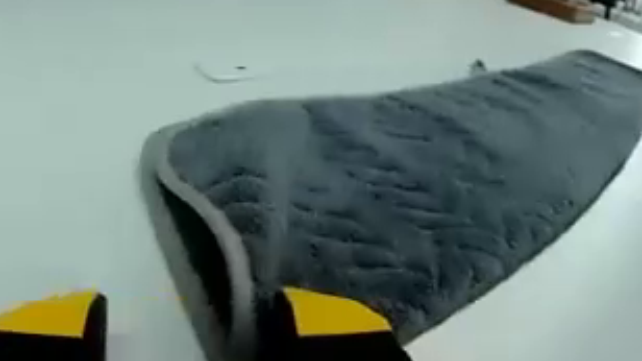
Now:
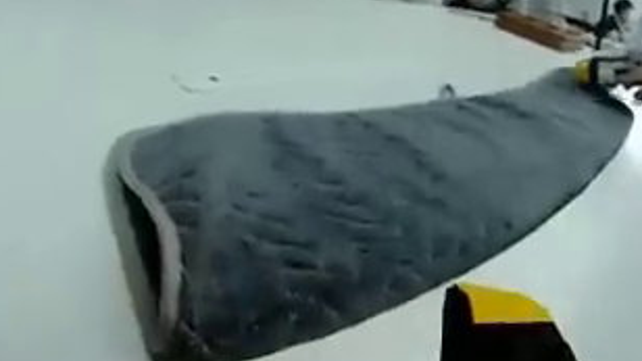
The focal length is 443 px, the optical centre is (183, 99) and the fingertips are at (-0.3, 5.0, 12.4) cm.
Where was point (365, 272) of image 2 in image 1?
[443, 265]
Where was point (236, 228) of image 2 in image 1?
[302, 229]
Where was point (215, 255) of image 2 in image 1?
[284, 262]
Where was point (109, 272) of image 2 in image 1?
[159, 289]
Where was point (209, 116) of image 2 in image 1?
[245, 106]
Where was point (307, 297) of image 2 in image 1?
[388, 299]
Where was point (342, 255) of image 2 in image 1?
[416, 249]
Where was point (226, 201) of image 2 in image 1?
[286, 200]
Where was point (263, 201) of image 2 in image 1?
[325, 196]
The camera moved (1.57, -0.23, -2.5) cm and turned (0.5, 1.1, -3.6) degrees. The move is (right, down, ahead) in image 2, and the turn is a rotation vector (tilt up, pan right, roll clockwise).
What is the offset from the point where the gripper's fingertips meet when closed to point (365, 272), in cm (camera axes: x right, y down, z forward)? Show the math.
Same point in image 1: (443, 265)
Lens distortion: too large to triangulate
Estimated depth ≈ 16.8 cm
Right of the camera ≈ 7.8 cm
Down from the camera ≈ 7.4 cm
Offset = (right, down, depth) - fingertips = (7.8, 7.4, 16.8) - (-0.3, 5.0, 12.4) = (8.1, 2.4, 4.4) cm
Between the fingers? no
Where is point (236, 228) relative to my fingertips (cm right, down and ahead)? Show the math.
Same point in image 1: (302, 229)
Lens distortion: small
With the camera's turn undone = (302, 229) rotated by (-0.5, -1.1, 3.6) degrees = (285, 240)
Disparity in x = 285 - 236 = 49 px
Pixels from centre = 285 - 183 = 102 px
Depth = (focal length × move right - pixels from centre × move ahead) / disparity = (443 × 1.57 - 102 × (-2.5)) / 49 = (695.51 - (-255)) / 49 = 950.51 / 49 = 19.4 cm
Right of the camera ≈ 2.4 cm
Down from the camera ≈ 5.8 cm
Offset = (right, down, depth) - fingertips = (2.4, 5.8, 19.4) - (-0.3, 5.0, 12.4) = (2.7, 0.8, 7.0) cm
Between the fingers? no
